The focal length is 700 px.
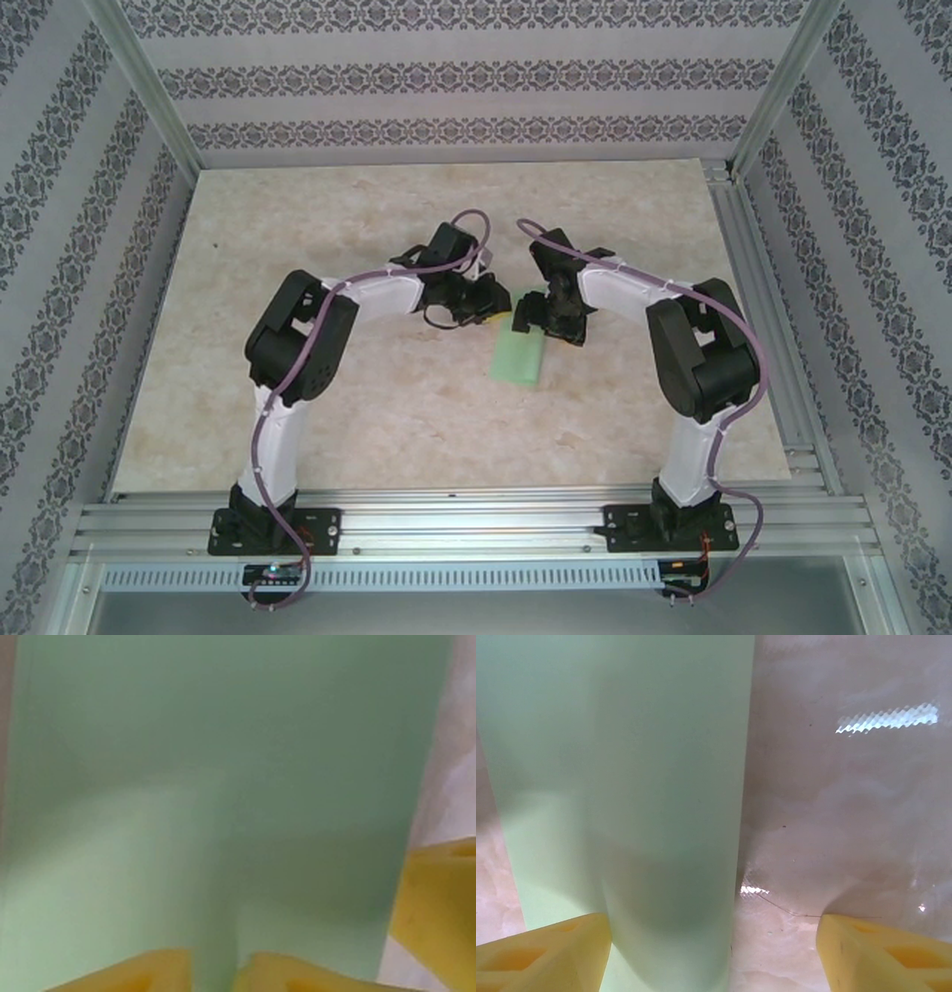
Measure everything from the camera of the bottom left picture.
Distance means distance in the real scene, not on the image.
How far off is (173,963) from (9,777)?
1.39 inches

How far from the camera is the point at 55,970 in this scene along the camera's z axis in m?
0.114

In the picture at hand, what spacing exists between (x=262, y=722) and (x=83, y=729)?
0.102 feet

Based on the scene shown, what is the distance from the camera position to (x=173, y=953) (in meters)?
0.091

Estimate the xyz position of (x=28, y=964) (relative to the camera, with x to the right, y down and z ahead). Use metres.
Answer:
(-0.033, 0.023, 0.111)

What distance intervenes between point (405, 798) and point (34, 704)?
2.70 inches

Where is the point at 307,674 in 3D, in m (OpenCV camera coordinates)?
(0.012, -0.024, 0.118)

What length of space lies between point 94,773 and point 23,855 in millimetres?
16

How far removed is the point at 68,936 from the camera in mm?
113

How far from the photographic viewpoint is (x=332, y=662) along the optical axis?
0.389 ft

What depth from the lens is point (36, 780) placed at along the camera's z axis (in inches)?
3.98

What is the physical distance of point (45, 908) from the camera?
110 millimetres

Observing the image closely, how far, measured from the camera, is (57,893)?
0.110 m

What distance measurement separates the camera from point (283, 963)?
0.088 metres

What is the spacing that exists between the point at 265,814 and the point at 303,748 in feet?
0.043

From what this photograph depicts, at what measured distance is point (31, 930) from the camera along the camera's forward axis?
109mm

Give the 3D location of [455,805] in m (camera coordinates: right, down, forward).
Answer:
(0.071, -0.003, 0.231)

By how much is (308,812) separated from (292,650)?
0.029 metres
